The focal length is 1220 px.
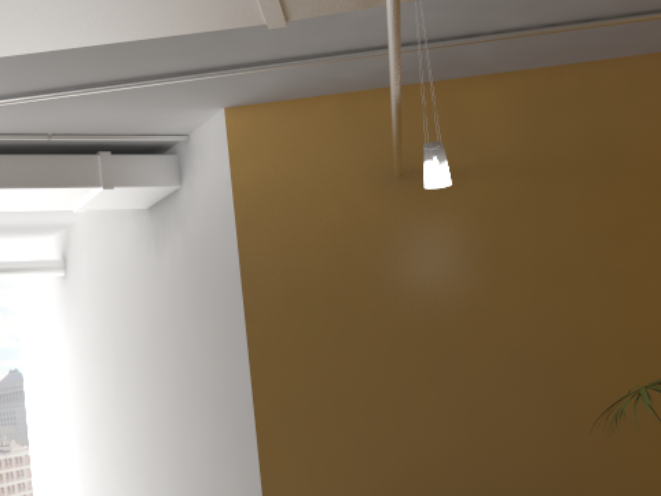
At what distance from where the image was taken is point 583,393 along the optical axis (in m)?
9.58

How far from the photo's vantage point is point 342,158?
32.6 ft

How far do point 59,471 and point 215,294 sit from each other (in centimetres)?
619

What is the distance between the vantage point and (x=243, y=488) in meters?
9.95

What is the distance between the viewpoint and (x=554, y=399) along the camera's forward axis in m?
9.59

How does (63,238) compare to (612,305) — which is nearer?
(612,305)

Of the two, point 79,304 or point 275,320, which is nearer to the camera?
point 275,320

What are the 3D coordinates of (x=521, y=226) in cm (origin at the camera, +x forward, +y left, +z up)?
(978, -151, 17)

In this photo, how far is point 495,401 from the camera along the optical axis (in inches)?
378

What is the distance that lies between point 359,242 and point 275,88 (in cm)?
138

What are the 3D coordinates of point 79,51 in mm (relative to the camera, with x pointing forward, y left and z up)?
(8219, 1686, 1312)

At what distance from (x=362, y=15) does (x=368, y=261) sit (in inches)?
90.8

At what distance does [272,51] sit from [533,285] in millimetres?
2801

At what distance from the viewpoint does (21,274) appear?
14.5m

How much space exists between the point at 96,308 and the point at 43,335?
8.64 feet

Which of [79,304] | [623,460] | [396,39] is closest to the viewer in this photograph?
[396,39]

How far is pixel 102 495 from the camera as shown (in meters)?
13.7

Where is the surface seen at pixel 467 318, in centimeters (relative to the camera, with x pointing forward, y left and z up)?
(971, -109, -56)

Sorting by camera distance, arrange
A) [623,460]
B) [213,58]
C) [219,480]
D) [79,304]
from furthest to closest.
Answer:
[79,304] → [219,480] → [623,460] → [213,58]

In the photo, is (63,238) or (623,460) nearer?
(623,460)

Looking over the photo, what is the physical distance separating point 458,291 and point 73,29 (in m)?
4.37

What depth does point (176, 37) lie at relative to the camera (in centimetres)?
818

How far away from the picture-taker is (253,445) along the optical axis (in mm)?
9741
